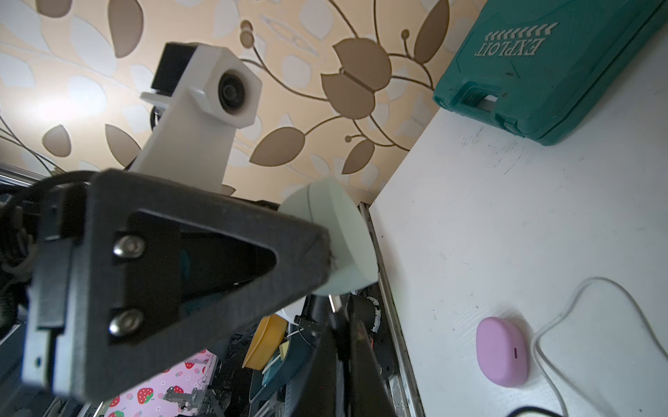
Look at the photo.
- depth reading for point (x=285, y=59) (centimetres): 47.3
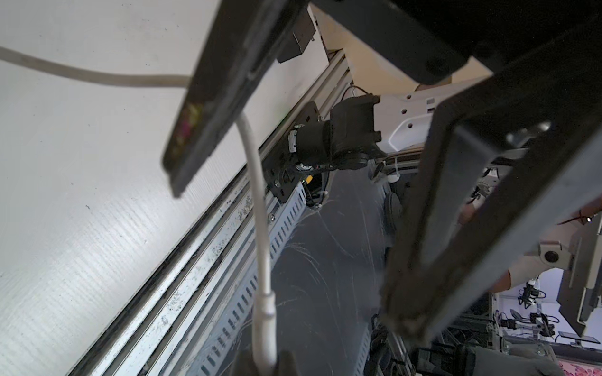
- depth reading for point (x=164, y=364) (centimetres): 29.9
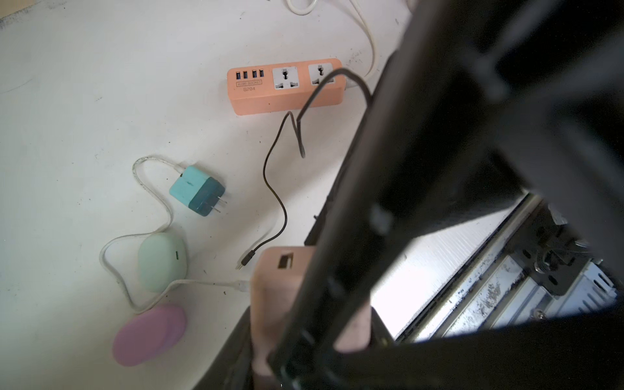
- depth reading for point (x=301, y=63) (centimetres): 29.8
